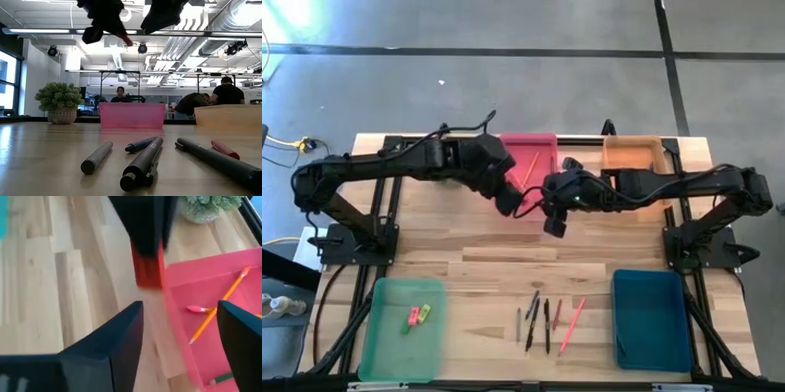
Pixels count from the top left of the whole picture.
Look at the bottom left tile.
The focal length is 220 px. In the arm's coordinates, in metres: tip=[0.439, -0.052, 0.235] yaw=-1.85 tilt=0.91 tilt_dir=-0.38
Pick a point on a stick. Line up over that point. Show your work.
Stick: pixel (147, 269)
Where the gripper would land: (146, 371)
Error right in the image ≈ -0.017 m
Error up in the image ≈ 0.040 m
Image right, in the arm's axes = (cos(yaw), sin(yaw)) = (cos(-1.85), sin(-1.85)) = (-0.276, -0.961)
Image up, in the arm's axes = (-sin(yaw), cos(yaw)) = (0.961, -0.276)
Move = error right · image right + error up · image up = -0.017 · (-0.276, -0.961) + 0.040 · (0.961, -0.276) = (0.043, 0.005) m
New position = tip + move = (0.439, -0.052) + (0.043, 0.005) = (0.482, -0.047) m
Length of the move = √(0.043² + 0.005²) = 0.043 m
Lined up before moving (within 0.02 m)? 0.043 ≥ 0.02, so no
